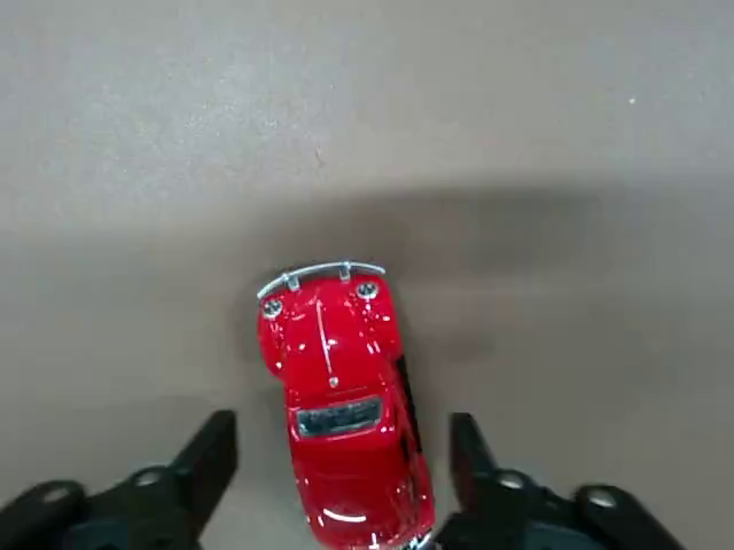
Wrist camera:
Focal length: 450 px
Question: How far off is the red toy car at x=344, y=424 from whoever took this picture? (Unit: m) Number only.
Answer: 0.131

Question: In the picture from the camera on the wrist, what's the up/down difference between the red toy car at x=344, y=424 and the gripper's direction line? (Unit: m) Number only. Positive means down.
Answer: -0.012

